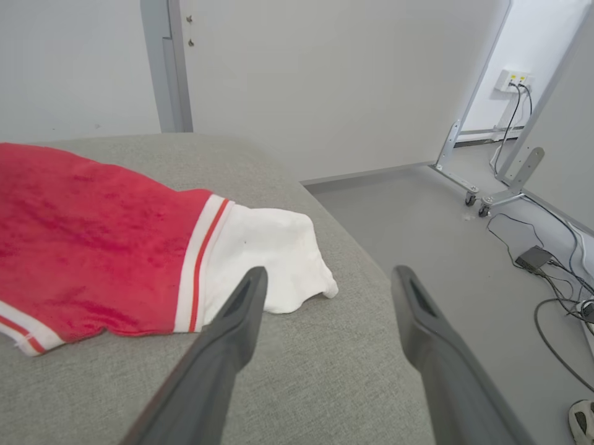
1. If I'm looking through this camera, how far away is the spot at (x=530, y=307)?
68.3 centimeters
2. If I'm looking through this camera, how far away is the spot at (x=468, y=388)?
6.1 centimeters
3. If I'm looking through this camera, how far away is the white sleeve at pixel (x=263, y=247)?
25.1 centimeters
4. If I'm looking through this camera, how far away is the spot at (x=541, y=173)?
96.1 centimeters
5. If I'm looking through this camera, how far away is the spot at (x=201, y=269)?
23.2 centimeters
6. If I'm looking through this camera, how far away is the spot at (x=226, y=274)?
23.8 centimeters
